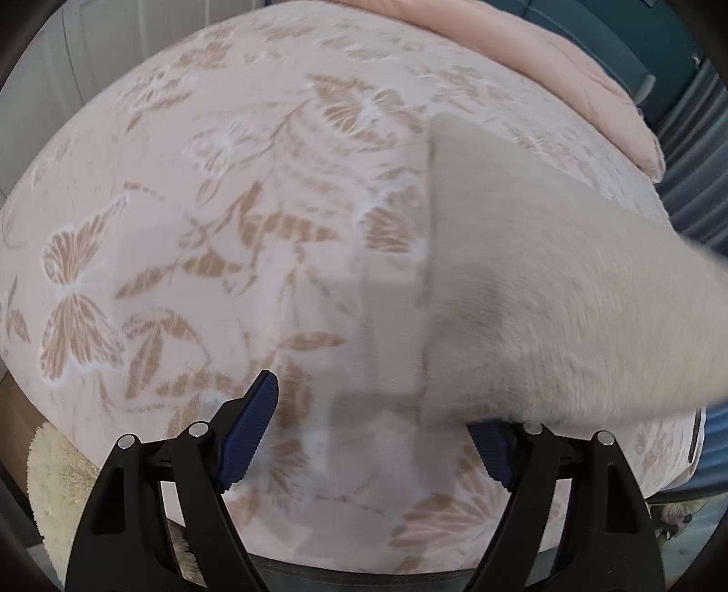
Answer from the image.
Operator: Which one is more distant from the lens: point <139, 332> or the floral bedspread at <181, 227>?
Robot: the floral bedspread at <181, 227>
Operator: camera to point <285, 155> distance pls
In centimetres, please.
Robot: 18.9cm
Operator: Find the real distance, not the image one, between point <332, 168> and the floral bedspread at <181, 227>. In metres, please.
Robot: 0.115m
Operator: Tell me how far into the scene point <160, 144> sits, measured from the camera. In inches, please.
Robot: 6.5in
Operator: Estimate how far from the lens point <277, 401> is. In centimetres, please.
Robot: 11.7cm
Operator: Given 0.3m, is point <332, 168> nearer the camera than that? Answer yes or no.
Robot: yes
